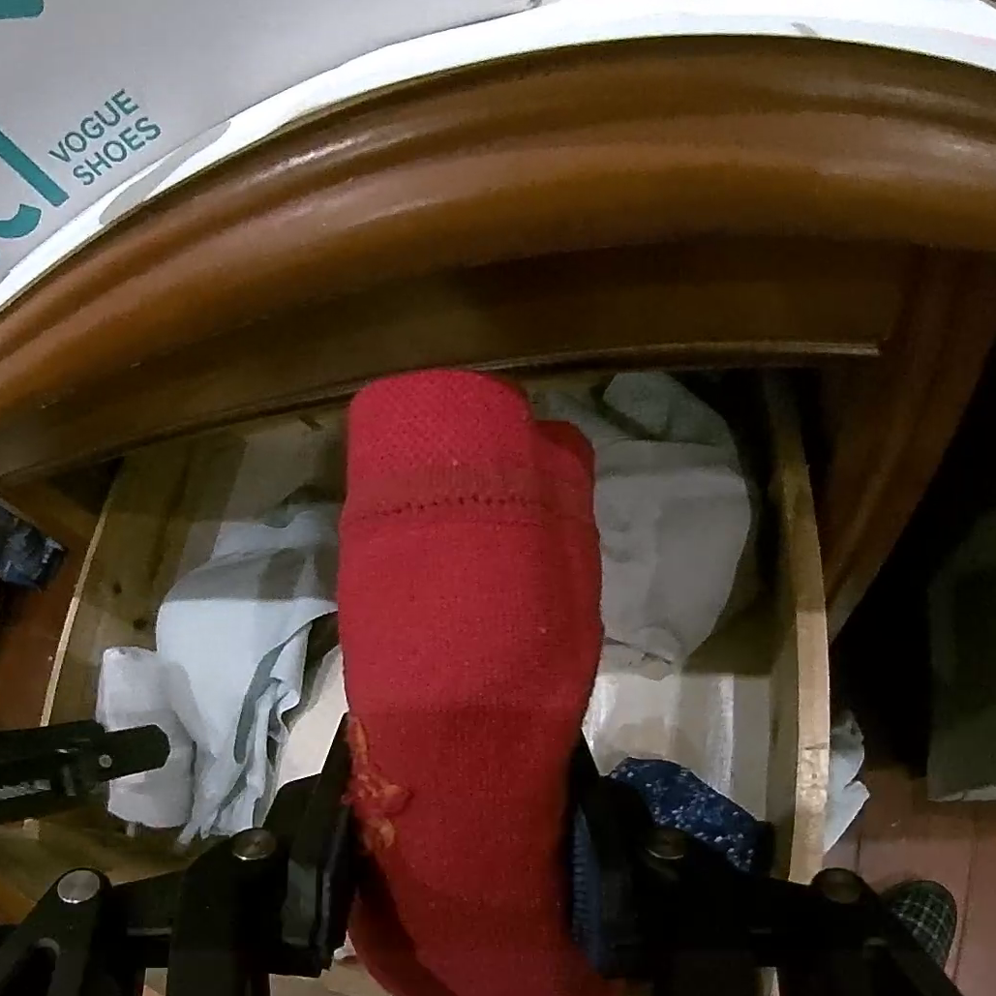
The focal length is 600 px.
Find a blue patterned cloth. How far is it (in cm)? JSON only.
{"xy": [674, 792], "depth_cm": 19.4}
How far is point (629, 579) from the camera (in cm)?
20.9
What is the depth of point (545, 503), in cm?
9.6
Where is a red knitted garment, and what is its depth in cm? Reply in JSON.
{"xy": [469, 560], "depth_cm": 9.1}
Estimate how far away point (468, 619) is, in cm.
9.0
